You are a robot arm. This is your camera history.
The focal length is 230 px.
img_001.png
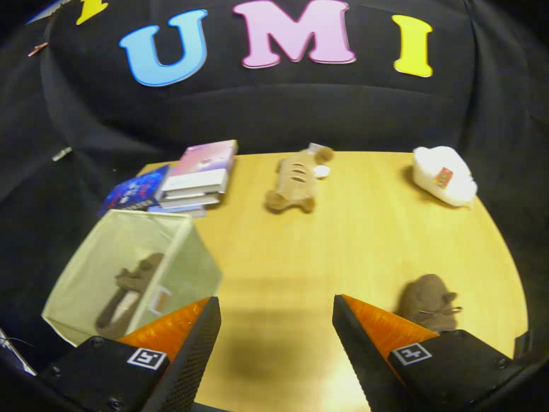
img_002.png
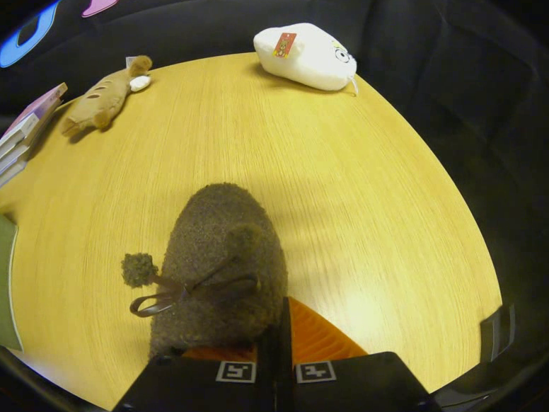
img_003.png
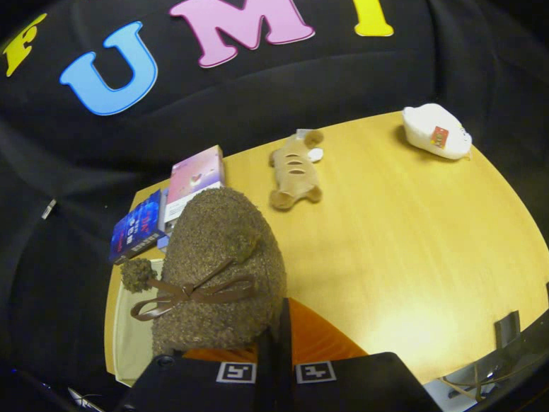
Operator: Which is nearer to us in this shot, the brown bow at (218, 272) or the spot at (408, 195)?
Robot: brown bow at (218, 272)
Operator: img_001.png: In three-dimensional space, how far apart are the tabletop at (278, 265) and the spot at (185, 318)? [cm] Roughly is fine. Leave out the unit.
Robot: 33
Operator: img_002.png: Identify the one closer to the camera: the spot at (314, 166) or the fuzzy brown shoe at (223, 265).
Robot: fuzzy brown shoe at (223, 265)
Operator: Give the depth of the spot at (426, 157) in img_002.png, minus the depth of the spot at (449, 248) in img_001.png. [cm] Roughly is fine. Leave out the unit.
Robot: -13
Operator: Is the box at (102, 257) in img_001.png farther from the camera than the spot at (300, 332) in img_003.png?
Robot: Yes
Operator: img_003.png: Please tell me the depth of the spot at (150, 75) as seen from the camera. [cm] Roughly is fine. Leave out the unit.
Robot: 51
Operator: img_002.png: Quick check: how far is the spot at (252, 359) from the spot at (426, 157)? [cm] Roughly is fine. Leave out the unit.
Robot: 32
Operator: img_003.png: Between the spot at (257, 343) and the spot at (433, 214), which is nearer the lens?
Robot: spot at (257, 343)
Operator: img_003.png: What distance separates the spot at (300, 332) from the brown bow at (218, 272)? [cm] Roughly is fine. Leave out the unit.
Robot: 6
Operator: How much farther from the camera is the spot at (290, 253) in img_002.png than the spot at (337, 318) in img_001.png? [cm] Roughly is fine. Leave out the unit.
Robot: 6
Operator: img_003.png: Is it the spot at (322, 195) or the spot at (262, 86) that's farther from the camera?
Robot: spot at (262, 86)
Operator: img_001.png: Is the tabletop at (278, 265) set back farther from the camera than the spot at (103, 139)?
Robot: No
